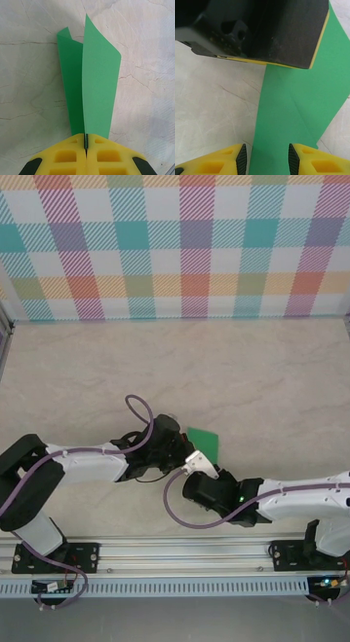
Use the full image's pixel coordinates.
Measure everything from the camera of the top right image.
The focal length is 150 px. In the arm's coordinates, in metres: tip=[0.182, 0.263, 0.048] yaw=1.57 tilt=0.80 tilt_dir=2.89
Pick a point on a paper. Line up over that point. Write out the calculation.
Paper: at (298, 100)
Spot straight below the gripper: (255, 148)
Error right in the image ≈ 0.042 m
Error up in the image ≈ 0.044 m
Image right, in the arm's axes = (cos(yaw), sin(yaw)) = (cos(1.57), sin(1.57)) = (0.001, 1.000)
Image up, in the arm's axes = (-sin(yaw), cos(yaw)) = (-1.000, 0.001)
Move = error right × image right + error up × image up = 0.042 × (0.001, 1.000) + 0.044 × (-1.000, 0.001) = (-0.044, 0.042) m
Target = tip + move = (0.182, 0.263) + (-0.044, 0.042) = (0.138, 0.305) m
Distance to move = √((-0.044)² + 0.042²) = 0.061 m
Lined up before the move (within 0.02 m)? 0.061 ≥ 0.02, so no
